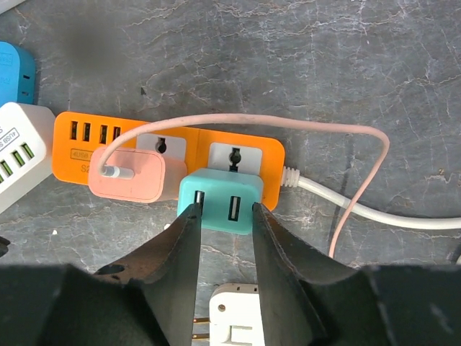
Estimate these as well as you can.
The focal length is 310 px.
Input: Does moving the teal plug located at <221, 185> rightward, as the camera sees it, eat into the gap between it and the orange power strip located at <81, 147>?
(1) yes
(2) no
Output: (2) no
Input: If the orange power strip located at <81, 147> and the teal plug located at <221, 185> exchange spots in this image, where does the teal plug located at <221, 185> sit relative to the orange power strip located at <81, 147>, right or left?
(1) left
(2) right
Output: (1) left
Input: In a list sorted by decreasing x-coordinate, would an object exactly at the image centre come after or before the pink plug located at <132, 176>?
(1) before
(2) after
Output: (1) before
